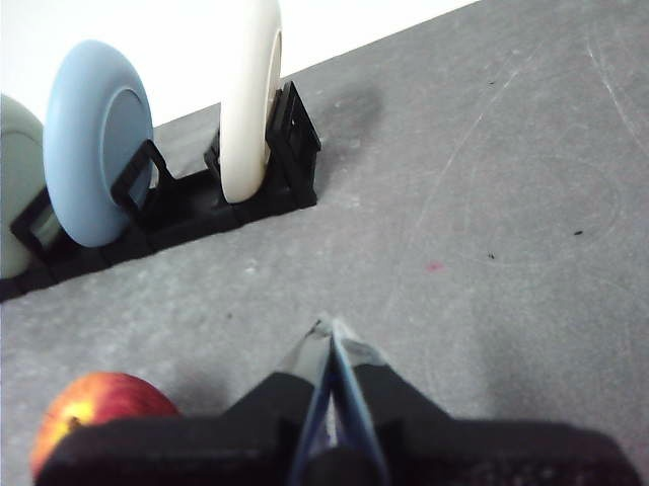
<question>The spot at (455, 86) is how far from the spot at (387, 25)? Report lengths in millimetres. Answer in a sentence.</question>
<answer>From the spot at (387, 25) to the spot at (455, 86) it is 269 mm.</answer>
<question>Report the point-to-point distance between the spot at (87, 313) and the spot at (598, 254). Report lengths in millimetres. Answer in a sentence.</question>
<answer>distance from the spot at (87, 313) to the spot at (598, 254) is roughly 427 mm</answer>
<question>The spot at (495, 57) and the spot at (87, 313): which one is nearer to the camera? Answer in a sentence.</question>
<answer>Looking at the spot at (495, 57) and the spot at (87, 313), what sits nearer the lens is the spot at (87, 313).</answer>
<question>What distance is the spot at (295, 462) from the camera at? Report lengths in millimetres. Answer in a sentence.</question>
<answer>Seen from the camera, the spot at (295, 462) lies at a depth of 73 mm.</answer>
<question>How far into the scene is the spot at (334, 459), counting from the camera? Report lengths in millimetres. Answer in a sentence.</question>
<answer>The range from the camera to the spot at (334, 459) is 77 mm.</answer>
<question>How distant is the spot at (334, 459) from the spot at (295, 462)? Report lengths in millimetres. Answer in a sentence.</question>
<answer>A straight line from the spot at (295, 462) to the spot at (334, 459) would be 8 mm long.</answer>
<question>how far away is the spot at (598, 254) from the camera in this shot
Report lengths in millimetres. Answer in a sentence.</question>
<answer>Along the camera's viewing axis, the spot at (598, 254) is 269 mm out.</answer>
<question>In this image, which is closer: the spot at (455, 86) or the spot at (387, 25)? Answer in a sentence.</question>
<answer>Between the spot at (455, 86) and the spot at (387, 25), the one closer to the camera is the spot at (455, 86).</answer>
